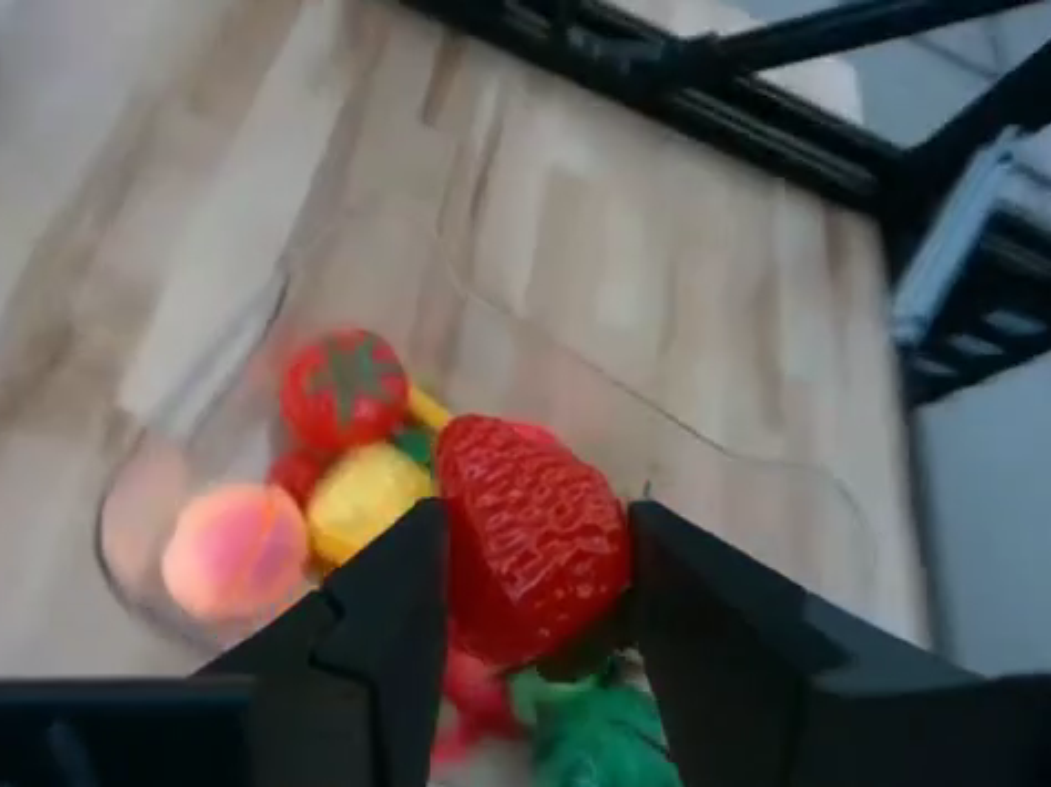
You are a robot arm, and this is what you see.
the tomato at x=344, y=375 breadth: 5.4 cm
